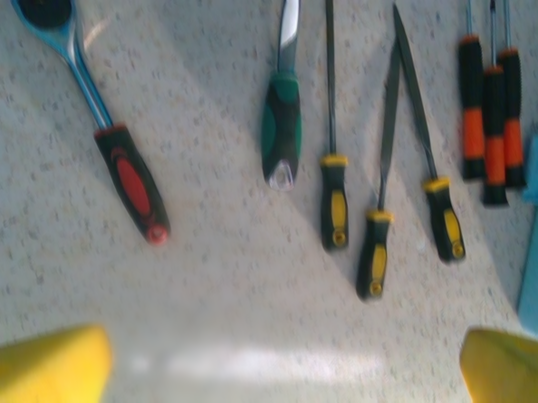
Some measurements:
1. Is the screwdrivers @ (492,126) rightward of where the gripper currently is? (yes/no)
yes
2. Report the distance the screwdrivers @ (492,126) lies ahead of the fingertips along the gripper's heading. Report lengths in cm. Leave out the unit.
17.6
